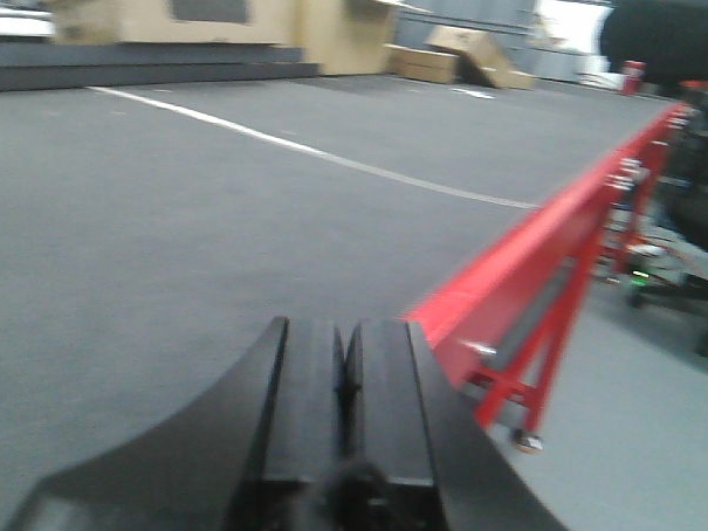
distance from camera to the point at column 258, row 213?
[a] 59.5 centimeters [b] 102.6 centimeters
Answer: [a]
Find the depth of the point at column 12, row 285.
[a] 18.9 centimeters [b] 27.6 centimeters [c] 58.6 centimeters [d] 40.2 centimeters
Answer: [d]
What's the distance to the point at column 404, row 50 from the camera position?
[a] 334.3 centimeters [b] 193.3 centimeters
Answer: [b]
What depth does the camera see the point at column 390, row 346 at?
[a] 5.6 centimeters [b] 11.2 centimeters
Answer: [b]
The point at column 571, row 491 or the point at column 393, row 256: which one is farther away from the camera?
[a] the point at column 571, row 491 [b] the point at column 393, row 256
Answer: [a]
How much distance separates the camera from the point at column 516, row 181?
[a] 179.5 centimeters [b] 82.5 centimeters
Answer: [b]
